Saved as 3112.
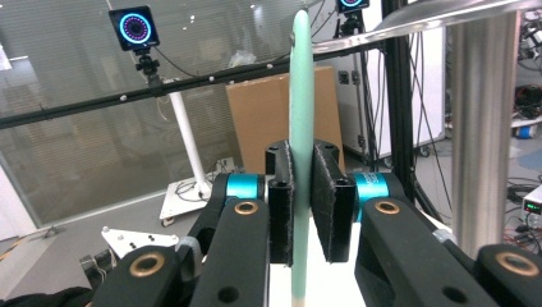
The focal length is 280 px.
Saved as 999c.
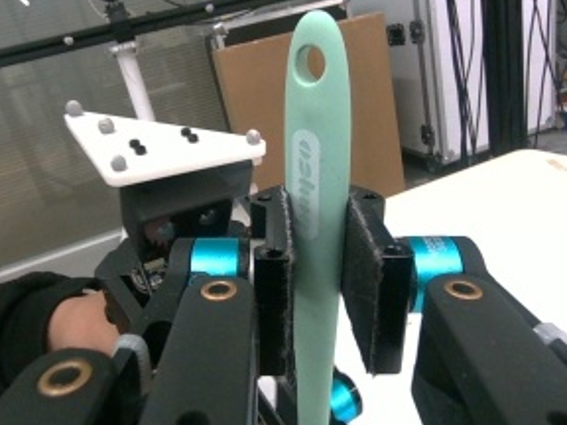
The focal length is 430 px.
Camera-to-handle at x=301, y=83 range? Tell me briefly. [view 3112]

9 cm from the camera.

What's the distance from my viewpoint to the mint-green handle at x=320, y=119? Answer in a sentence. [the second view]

I'd say 9 cm.

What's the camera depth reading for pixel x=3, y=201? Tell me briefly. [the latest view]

Roughly 212 cm.

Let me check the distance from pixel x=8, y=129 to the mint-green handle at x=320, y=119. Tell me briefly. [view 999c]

Roughly 240 cm in a straight line.

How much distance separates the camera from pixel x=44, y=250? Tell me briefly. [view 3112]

199 cm.

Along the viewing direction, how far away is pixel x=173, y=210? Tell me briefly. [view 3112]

Maybe 202 cm.

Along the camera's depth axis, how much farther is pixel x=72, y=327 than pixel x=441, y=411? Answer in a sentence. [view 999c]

My estimate is 19 cm.

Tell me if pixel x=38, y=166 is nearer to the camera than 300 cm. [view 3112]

yes

